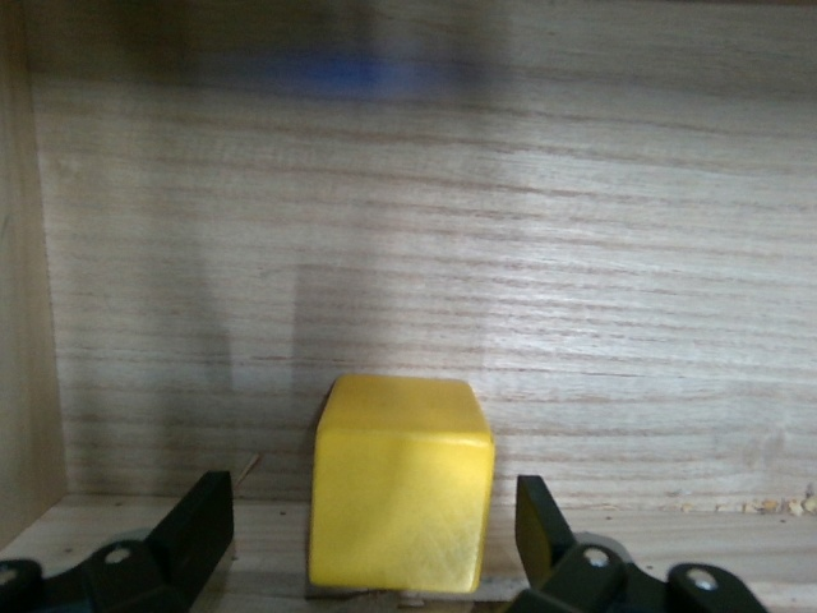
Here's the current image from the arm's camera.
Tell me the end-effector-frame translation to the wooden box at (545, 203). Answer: 58 mm right, 95 mm up, 19 mm forward.
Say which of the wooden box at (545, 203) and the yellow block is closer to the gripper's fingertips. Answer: The yellow block.
